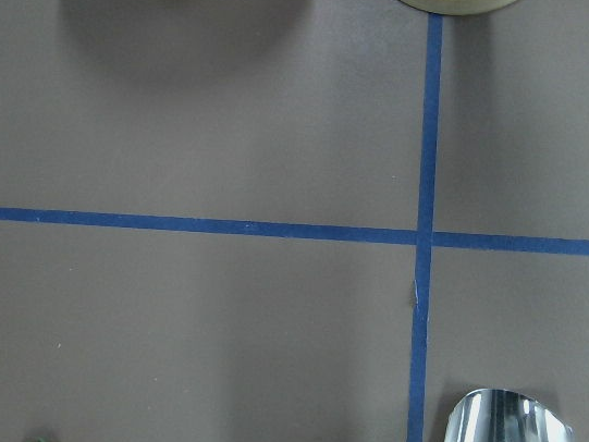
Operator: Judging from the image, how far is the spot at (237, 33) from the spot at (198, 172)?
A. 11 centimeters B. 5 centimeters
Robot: A
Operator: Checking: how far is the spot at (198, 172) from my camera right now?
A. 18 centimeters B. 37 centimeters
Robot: B
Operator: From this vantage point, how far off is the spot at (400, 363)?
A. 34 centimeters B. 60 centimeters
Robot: A
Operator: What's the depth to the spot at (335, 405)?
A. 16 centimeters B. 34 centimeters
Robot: B
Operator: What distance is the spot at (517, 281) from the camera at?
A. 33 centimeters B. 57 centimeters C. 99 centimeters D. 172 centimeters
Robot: A
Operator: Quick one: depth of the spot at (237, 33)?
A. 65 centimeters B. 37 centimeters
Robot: B
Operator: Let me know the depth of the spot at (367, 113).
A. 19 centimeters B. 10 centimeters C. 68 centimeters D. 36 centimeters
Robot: D
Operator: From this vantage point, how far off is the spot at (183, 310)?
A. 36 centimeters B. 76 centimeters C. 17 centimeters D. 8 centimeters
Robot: A
